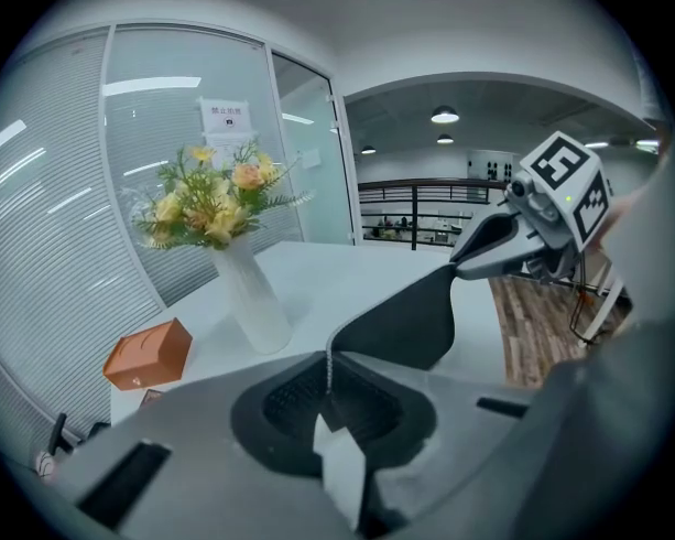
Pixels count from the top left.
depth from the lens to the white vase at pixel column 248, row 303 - 25cm.
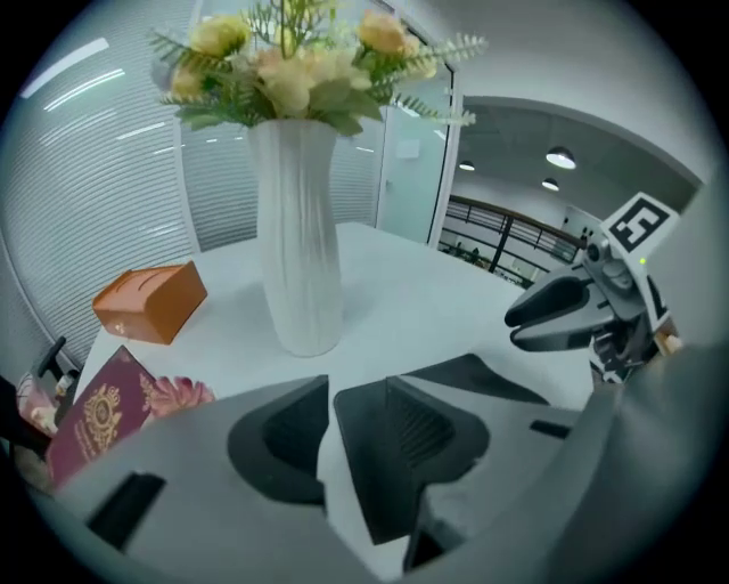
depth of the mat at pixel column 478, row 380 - 18cm.
